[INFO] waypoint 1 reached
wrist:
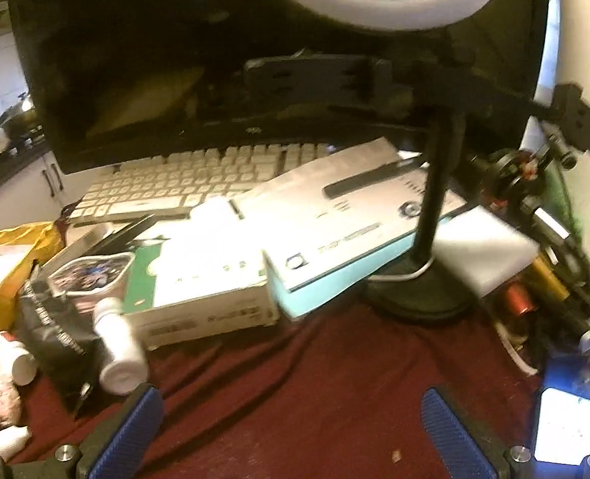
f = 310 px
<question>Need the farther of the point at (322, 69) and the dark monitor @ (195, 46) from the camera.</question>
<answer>The dark monitor @ (195, 46)</answer>
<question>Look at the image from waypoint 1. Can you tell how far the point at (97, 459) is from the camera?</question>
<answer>53 mm</answer>
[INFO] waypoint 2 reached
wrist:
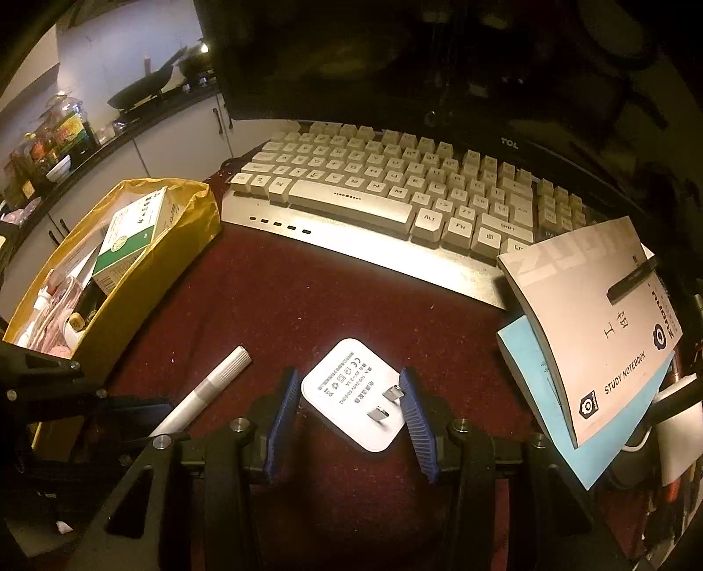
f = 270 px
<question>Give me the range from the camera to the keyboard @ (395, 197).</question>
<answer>201 mm</answer>
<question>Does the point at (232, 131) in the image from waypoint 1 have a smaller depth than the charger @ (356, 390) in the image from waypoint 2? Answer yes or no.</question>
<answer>No</answer>
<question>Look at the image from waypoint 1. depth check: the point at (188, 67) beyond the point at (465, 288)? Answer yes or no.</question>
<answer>Yes</answer>
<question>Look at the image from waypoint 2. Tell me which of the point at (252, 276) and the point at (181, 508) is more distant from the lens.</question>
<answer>The point at (252, 276)</answer>
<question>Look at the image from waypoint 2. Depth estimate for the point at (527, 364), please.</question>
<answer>131 mm</answer>
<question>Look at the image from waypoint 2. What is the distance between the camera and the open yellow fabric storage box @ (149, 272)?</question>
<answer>164 mm</answer>
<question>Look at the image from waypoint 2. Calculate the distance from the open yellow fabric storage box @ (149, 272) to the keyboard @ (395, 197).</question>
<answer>201 mm</answer>
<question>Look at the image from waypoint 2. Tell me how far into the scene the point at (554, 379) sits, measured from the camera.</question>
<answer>121 mm</answer>
